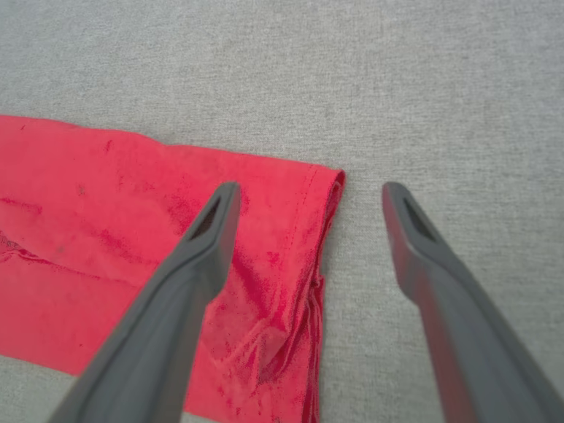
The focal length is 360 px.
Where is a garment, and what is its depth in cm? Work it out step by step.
Position in the image: (17, 220)
Opposite edges: (70, 372), (112, 130)
Size in the image = √((112 − 70)² + (372 − 130)²) = 246 px
Actual size ≈ 14.4 cm
Depth = focal length × actual size ÷ size in the image = 360 × 14.4 ÷ 246 = 21.1 cm
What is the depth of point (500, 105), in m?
0.186
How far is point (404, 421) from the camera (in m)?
0.156
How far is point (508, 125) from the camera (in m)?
0.182
